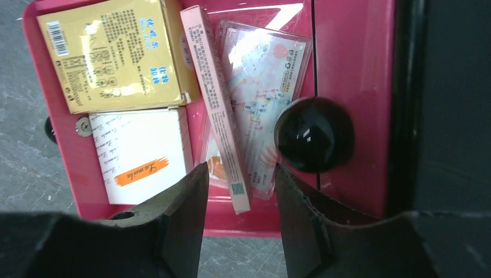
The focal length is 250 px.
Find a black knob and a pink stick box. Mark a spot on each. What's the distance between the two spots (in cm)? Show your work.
Black knob: pixel (314, 133), depth: about 9.2 cm
Pink stick box: pixel (198, 30), depth: about 14.4 cm
Gap across the image: about 8.0 cm
Depth gap = 14.4 - 9.2 = 5.2 cm
Total distance = sqrt(gap across the image^2 + depth gap^2) = sqrt(8.0^2 + 5.2^2) = 9.5 cm
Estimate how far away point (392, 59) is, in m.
0.069
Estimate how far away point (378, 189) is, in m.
0.080
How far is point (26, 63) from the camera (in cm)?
21.5
